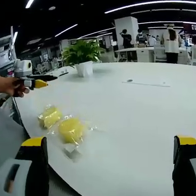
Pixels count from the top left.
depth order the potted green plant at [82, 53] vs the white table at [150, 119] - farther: potted green plant
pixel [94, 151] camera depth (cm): 25.5
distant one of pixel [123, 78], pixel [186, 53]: pixel [186, 53]
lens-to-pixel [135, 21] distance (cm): 442.2
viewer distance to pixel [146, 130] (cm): 27.4
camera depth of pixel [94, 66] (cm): 132.1
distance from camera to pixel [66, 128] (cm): 30.0
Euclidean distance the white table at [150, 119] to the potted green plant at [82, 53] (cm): 71.4
